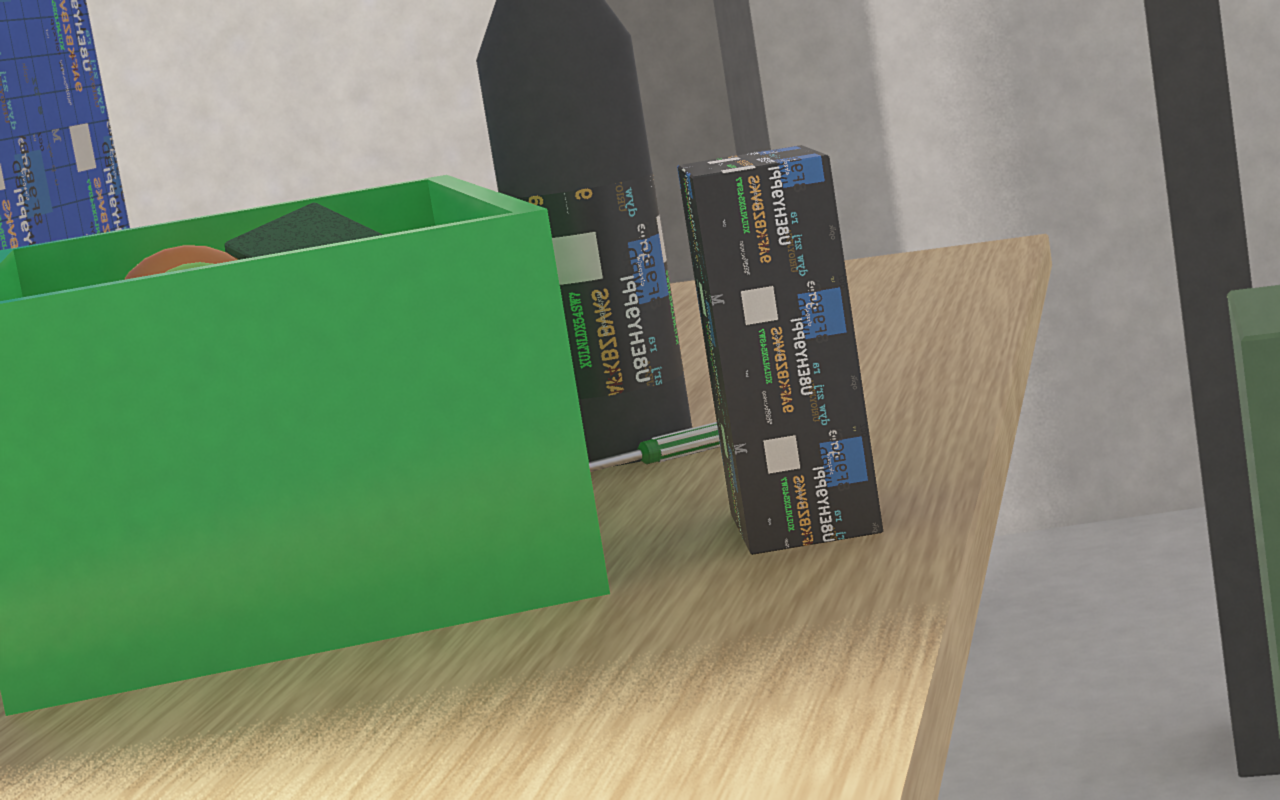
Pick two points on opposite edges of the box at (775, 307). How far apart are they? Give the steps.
True size ≈ 17.8 cm
Opposite edges: (752, 153), (812, 544)
Apparent size = √((812 - 752)² + (544 - 153)²) = 396 px
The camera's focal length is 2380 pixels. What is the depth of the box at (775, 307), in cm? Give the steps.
Depth = focal length × true size / apparent size = 2380 × 17.8 / 396 = 107.0 cm
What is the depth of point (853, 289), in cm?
190.2
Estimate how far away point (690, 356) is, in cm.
168.5
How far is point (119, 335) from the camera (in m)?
0.981
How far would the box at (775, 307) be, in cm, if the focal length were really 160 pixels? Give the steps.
Depth = focal length × true size / apparent size = 160 × 17.8 / 396 = 7.2 cm
